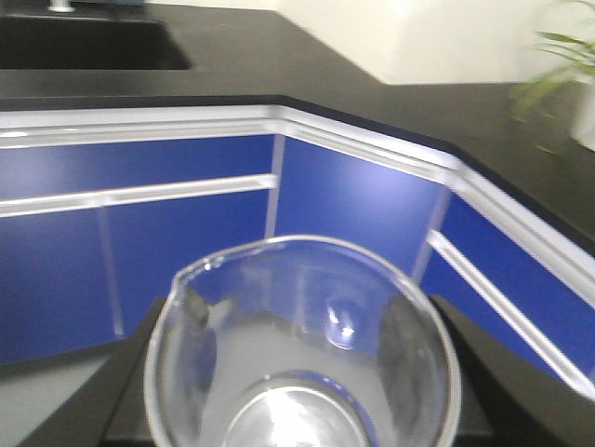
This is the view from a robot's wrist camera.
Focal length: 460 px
[INFO] pixel (175, 321) depth from viewpoint: 0.103 m.
[INFO] pixel (384, 386) depth from viewpoint: 0.112 m.
[INFO] pixel (399, 278) depth from viewpoint: 0.113 m.
[INFO] pixel (487, 30) depth from viewpoint: 1.177 m.
[INFO] pixel (405, 261) depth from viewpoint: 1.102 m.
[INFO] pixel (407, 56) depth from viewpoint: 1.126 m.
[INFO] pixel (419, 318) distance to camera: 0.105 m.
